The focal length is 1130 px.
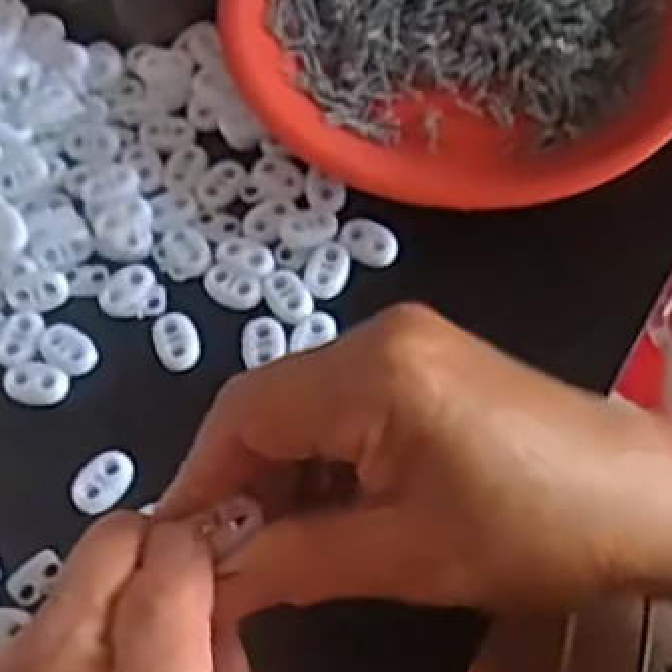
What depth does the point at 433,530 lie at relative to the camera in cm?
26.7

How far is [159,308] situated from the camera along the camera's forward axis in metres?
0.418

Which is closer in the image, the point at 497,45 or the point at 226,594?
the point at 226,594

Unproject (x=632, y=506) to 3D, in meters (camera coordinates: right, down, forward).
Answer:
(0.073, 0.042, 0.273)

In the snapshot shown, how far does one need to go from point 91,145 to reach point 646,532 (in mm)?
277

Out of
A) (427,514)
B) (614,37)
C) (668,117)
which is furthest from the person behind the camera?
(614,37)

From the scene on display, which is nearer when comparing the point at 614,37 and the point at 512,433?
the point at 512,433

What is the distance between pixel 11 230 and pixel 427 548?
0.751ft

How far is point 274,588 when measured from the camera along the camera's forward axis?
0.284 metres

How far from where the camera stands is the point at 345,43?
1.524ft

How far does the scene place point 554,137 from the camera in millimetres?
438

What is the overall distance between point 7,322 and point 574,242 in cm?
28.9

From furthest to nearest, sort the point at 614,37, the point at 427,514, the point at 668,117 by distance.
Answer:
the point at 614,37
the point at 668,117
the point at 427,514

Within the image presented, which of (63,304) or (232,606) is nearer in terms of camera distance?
(232,606)

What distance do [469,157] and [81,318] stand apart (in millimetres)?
159

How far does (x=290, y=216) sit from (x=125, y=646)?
20.5cm

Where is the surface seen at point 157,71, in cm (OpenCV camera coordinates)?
(-7.1, -10.5, 45.7)

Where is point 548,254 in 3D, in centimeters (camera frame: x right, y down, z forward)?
(10.8, -4.1, 57.0)

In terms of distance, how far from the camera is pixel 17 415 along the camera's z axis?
15.86 inches

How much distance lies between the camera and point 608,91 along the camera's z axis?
0.445 m

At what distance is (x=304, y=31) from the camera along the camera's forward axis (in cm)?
46.5

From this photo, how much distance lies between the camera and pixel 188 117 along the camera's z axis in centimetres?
45.6
